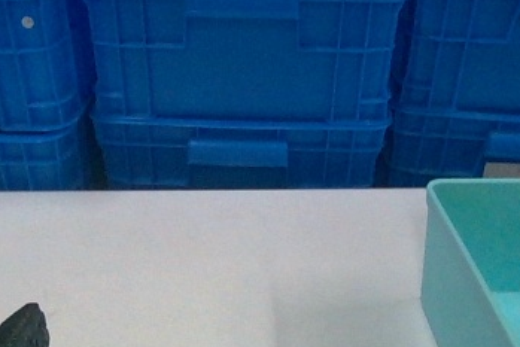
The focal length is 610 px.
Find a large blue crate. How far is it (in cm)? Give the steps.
Position in the image: (277, 37)
Endpoints: (90, 13), (398, 13)
Size in the image = 398 - 90 = 308 px
Real size: about 29.0 cm
Distance from the camera = focal length * real size / size in the image = 610 * 29.0 / 308 = 57.4 cm
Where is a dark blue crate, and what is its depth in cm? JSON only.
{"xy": [502, 37], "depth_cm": 60.4}
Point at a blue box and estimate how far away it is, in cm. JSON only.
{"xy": [432, 145], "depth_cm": 66.9}
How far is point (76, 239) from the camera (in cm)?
53.5
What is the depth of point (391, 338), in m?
0.431
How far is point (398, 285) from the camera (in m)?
0.480
